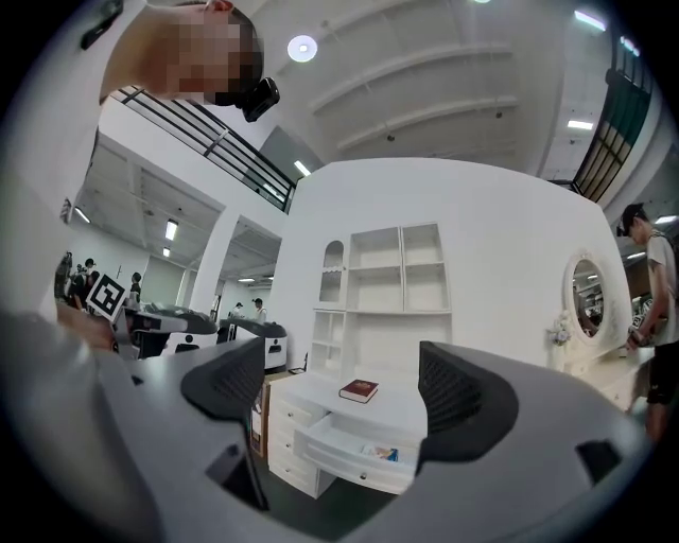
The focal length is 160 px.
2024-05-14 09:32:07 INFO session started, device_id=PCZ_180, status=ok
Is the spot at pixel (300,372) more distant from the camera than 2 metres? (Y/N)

N

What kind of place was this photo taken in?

A large indoor hall with white walls

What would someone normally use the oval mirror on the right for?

It is normally used for looking at your own reflection, for example while getting ready.

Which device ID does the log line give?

PCZ_180

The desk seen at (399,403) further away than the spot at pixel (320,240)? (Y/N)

N

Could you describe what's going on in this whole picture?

A wide fisheye view looks out between two dark gripper jaws at a white desk with shelves above it and an open drawer. A person with a blurred face leans in at the upper left, and another person stands by an oval mirror on the right. More people and some machines can be seen in the background on the left.

